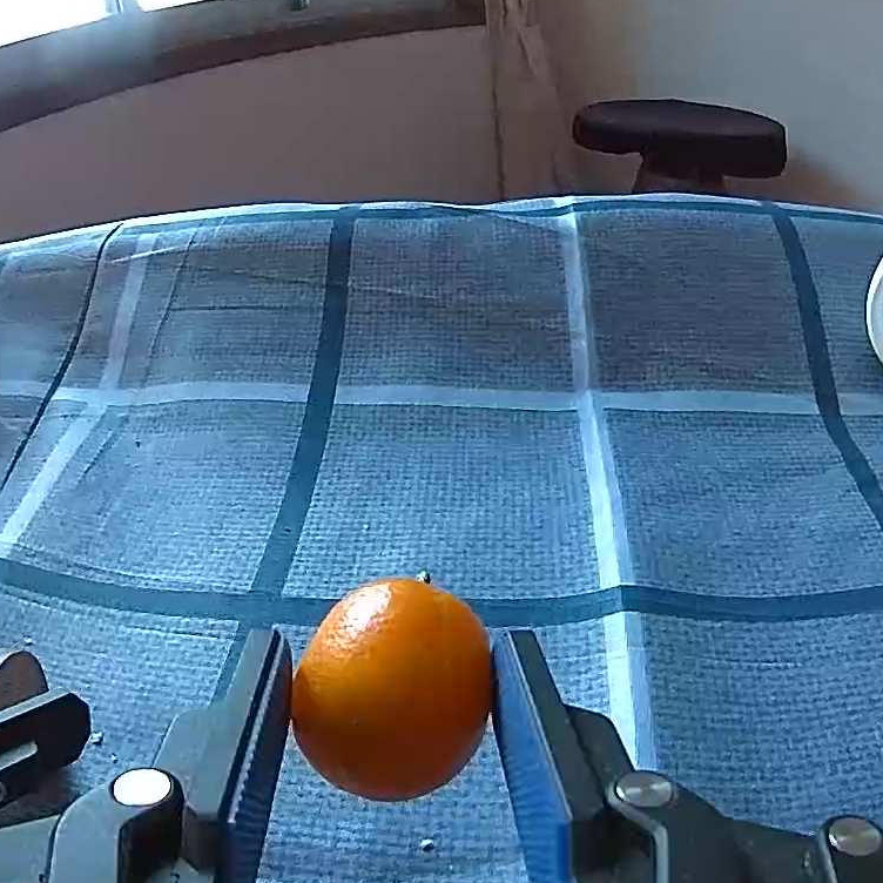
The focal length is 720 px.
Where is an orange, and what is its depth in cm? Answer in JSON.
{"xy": [392, 685], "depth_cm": 11.1}
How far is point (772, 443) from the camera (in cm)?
24.4
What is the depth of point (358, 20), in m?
1.60
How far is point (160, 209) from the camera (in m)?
1.36
